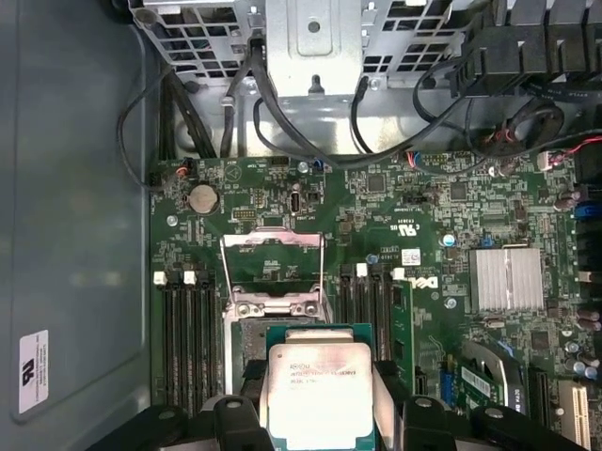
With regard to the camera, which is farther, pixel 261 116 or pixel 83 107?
pixel 261 116

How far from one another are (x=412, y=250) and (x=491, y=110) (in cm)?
12.3

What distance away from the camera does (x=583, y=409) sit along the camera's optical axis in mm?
246

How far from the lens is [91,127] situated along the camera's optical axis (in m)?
0.201

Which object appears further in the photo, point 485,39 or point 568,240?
point 568,240

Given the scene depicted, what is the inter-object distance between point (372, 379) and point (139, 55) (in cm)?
25.9

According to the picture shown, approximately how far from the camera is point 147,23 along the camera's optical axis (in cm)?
20.8

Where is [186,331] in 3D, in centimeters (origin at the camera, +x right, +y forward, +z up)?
(-7.8, 26.0, -7.1)

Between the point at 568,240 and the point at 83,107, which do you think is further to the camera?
the point at 568,240

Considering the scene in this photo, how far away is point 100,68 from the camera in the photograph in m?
0.211

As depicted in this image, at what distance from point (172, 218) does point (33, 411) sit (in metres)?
0.141

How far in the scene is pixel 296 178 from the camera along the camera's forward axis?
0.267 meters

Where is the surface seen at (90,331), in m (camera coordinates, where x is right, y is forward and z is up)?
(-0.110, 0.195, -0.054)

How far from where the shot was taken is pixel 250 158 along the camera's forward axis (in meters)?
0.269

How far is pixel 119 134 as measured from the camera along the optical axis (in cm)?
22.8

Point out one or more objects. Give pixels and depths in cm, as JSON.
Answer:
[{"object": "cpu cover", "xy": [290, 239], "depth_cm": 25.9}, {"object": "drive cage", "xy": [310, 38], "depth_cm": 18.8}, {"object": "finned heatsink", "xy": [506, 279], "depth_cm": 24.9}]

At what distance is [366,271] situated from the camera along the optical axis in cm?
24.5

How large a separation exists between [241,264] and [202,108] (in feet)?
0.414
